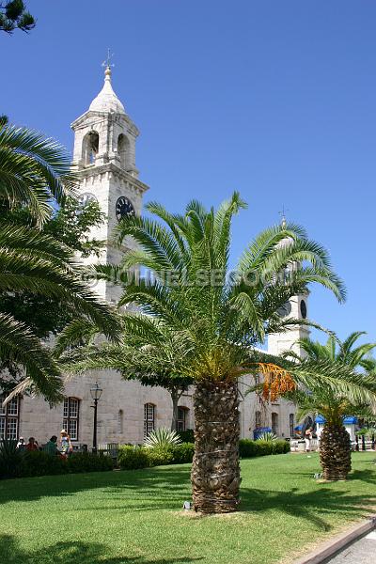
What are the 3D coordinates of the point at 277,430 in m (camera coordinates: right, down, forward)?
(8.42, 13.98, 53.88)

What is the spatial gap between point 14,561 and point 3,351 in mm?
3229

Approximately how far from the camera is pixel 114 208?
124ft

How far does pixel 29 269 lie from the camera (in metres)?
7.71

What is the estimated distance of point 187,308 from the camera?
424 inches

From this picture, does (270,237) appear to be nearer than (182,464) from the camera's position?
Yes

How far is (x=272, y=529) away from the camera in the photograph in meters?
8.64

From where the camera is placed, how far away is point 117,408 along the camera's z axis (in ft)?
111

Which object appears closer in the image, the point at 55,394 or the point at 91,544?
the point at 91,544

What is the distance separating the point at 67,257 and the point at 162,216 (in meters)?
3.43

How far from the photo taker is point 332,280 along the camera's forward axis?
429 inches

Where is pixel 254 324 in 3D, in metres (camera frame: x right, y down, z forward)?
(1.11, 0.71, 9.59)

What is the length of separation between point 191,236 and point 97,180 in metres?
28.5

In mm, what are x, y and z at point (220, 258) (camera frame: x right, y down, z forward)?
(624, -443, 11047)

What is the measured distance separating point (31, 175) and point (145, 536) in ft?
18.6

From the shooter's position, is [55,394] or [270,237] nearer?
[55,394]

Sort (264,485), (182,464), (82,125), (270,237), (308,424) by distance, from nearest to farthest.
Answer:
(270,237) → (264,485) → (182,464) → (82,125) → (308,424)

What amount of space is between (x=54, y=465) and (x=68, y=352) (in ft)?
25.4

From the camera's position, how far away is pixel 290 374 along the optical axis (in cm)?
1074

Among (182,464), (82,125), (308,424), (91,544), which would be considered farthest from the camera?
(308,424)

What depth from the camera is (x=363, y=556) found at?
26.1ft

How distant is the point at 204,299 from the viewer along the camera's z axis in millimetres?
10648

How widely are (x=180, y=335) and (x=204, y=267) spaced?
134 centimetres
